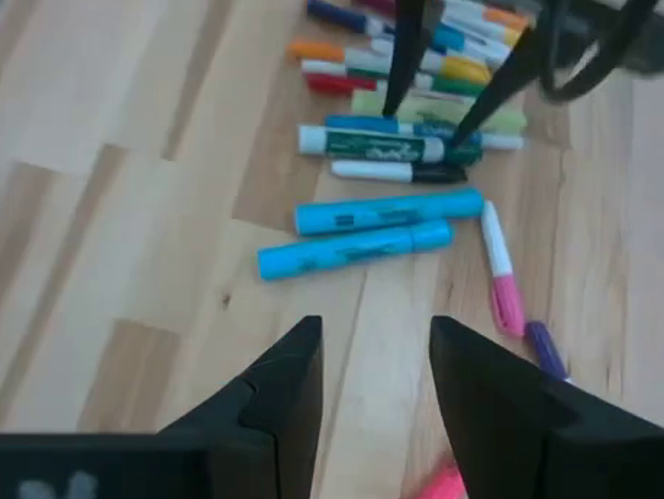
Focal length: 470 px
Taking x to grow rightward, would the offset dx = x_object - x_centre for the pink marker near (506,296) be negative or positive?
Positive
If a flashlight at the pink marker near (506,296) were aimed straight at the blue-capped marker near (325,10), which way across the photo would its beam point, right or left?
Left
